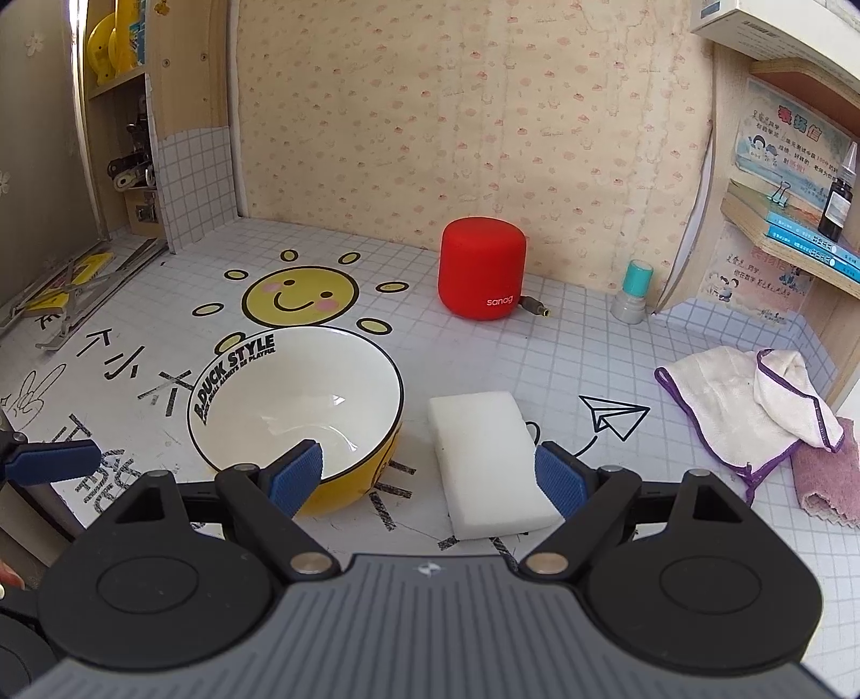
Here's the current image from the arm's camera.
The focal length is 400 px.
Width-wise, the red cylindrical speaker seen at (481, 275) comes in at 3 inches.
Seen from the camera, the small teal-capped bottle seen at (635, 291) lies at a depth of 15 inches.
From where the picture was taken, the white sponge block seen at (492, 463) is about 9 inches away.
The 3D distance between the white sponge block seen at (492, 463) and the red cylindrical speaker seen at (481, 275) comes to 7 inches.
